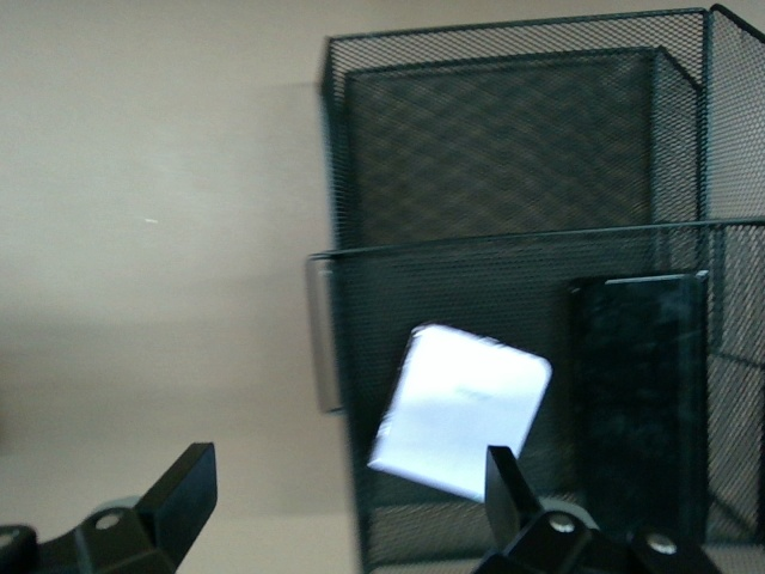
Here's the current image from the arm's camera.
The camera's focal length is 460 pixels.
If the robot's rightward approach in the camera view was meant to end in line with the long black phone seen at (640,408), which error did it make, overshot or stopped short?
stopped short
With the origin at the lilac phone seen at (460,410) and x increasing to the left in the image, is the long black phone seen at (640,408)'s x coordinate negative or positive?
negative
